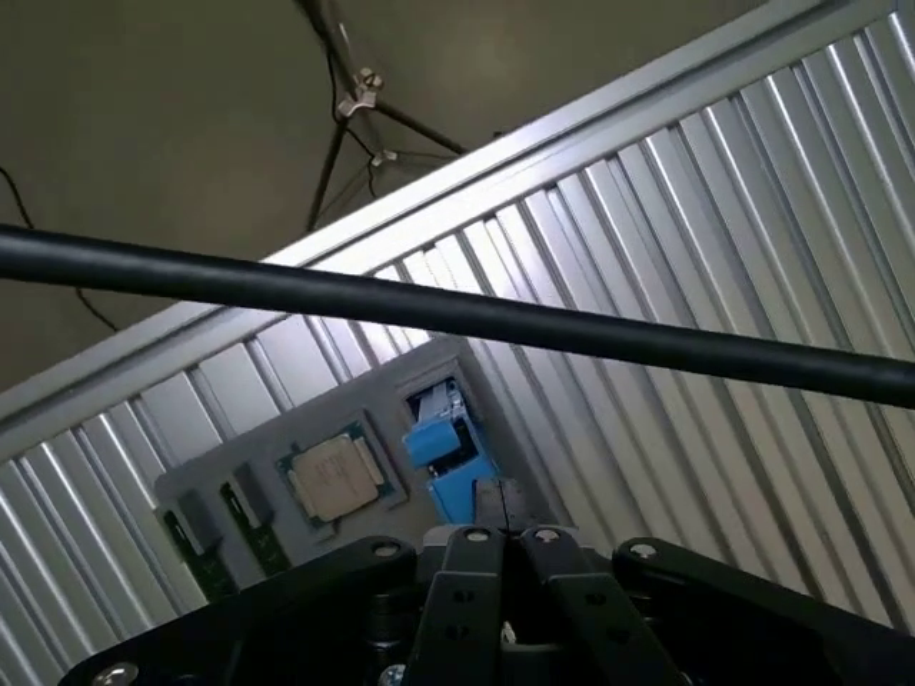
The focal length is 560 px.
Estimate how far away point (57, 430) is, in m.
0.335
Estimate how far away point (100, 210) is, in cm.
115.8
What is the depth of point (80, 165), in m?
1.155
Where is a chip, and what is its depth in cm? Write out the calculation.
Pixel: (336, 478)
Edge pixels: (296, 497), (373, 458)
Apparent span = √((373 − 296)² + (497 − 458)²) = 86 px
Physical span ≈ 4.9 cm
Depth = focal length × physical span / apparent span = 560 × 4.9 / 86 = 31.9 cm
